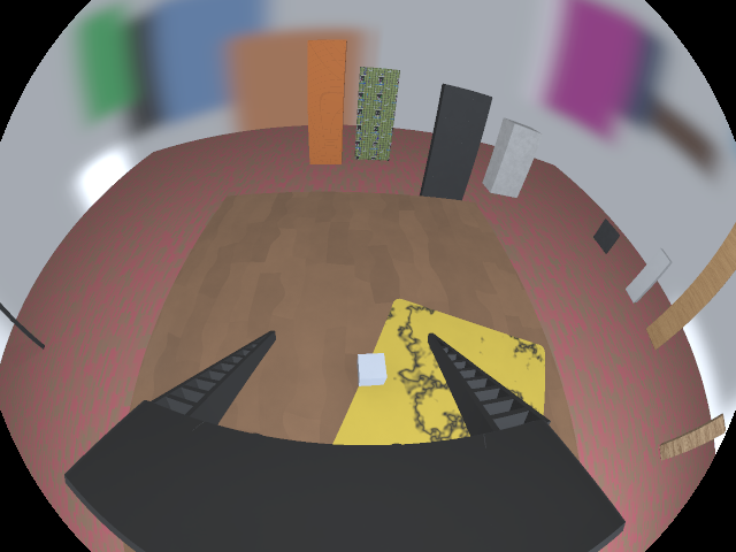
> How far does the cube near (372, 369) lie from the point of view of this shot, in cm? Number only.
23.0
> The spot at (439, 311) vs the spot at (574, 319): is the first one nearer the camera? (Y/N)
Y
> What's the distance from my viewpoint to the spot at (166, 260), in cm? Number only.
138.6
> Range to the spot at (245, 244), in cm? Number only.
37.6
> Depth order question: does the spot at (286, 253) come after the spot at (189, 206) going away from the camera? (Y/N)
N
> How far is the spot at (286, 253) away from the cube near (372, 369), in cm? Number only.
23.0
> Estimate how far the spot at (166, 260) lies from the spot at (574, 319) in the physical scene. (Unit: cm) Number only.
304.1
